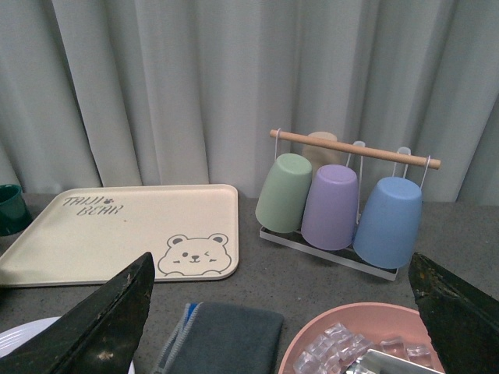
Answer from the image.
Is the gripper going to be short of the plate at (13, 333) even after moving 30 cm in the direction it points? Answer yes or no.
no
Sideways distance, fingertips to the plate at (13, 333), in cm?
27.9 left
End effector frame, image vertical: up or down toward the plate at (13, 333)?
down
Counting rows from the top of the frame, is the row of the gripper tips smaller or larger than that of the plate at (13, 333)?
smaller
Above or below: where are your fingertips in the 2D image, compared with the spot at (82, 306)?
above
